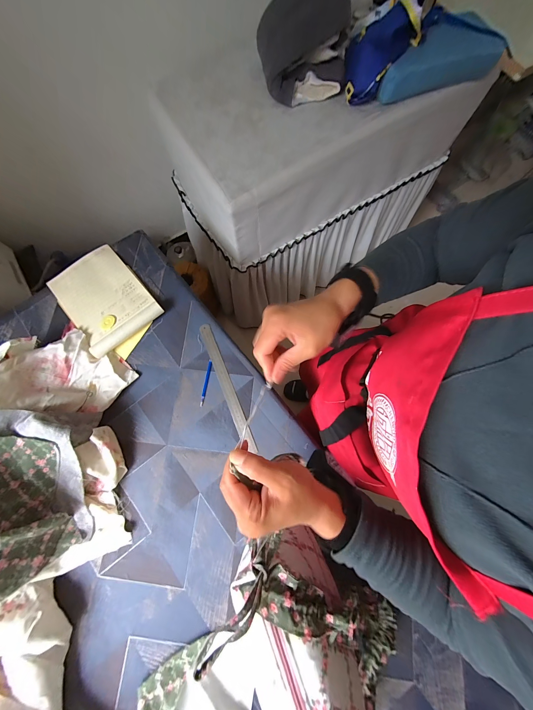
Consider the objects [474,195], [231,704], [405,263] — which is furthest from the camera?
[474,195]

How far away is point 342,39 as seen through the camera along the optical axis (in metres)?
0.76

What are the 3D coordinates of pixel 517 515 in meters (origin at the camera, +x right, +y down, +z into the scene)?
(0.158, 0.101, 0.159)

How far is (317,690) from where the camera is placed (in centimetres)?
27.8

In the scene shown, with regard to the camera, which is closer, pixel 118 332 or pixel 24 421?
pixel 24 421

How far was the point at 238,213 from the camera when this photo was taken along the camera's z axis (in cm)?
71.7

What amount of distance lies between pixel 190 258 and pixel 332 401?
1.20 meters

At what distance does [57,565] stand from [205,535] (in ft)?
0.92

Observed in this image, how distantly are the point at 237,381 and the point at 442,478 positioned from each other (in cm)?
45.9

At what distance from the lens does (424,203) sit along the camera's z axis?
1.66m

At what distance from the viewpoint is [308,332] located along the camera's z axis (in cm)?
27.8

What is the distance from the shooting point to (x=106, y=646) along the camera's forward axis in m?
0.48

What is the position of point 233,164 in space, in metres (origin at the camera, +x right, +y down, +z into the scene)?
(-0.087, -0.510, 0.676)

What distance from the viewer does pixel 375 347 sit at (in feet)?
1.43

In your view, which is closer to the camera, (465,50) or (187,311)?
(187,311)

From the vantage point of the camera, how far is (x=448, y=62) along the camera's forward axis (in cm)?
71.8

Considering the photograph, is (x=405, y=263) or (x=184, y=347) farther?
(x=184, y=347)

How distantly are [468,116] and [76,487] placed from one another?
1648mm

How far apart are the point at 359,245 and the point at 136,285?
1.03 metres

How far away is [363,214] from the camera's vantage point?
1044mm

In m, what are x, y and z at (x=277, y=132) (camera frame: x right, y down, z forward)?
(0.032, -0.658, 0.747)

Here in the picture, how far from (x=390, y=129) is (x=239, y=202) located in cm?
53.8

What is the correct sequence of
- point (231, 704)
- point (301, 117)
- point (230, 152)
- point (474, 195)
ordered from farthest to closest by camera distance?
point (474, 195) > point (301, 117) > point (230, 152) > point (231, 704)
